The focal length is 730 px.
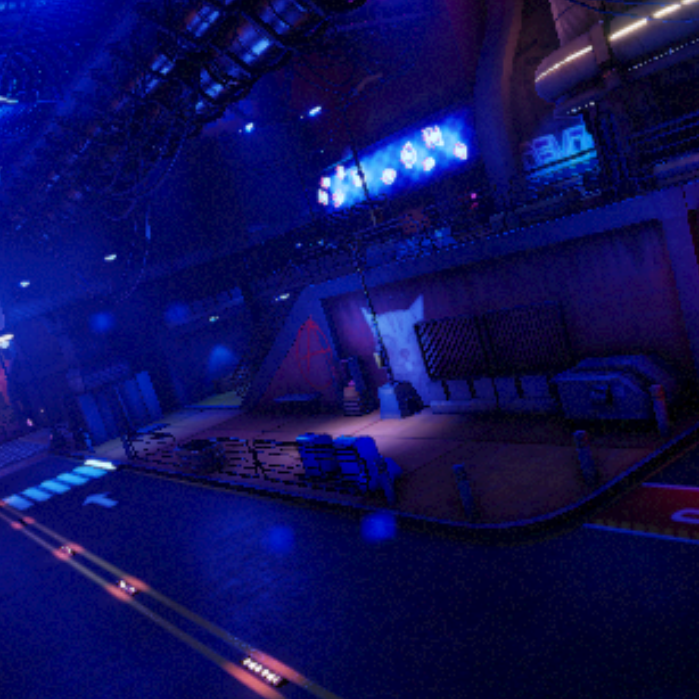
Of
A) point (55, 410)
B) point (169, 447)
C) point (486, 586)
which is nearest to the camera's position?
point (486, 586)

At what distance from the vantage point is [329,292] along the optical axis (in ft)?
83.4

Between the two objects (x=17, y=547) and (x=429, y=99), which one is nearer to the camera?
(x=17, y=547)

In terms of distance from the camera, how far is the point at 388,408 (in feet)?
77.6

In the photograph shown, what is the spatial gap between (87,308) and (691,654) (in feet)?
108

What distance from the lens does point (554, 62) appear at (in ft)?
76.7

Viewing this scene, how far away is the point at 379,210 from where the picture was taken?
24.4m

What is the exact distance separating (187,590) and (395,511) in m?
4.78

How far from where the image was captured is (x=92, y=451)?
1324 inches

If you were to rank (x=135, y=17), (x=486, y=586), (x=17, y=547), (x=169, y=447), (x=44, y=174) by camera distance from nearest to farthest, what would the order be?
(x=486, y=586)
(x=135, y=17)
(x=17, y=547)
(x=44, y=174)
(x=169, y=447)

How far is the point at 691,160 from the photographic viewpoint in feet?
53.4

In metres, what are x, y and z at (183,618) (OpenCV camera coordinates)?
(-3.32, 5.34, 13.67)

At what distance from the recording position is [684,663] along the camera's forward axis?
9.18m

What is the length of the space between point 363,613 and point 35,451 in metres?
35.0

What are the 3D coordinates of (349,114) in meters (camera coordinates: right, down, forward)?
(-0.42, -12.67, 41.85)

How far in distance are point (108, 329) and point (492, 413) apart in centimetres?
2457

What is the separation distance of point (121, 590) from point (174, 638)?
11.8 ft

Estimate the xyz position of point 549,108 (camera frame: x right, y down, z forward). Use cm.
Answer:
(852, -1062, 3595)

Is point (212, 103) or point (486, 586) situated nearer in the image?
point (486, 586)

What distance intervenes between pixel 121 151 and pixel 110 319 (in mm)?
17221

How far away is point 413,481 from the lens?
17.4 meters

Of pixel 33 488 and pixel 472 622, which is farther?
pixel 33 488

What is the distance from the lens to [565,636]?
1024cm
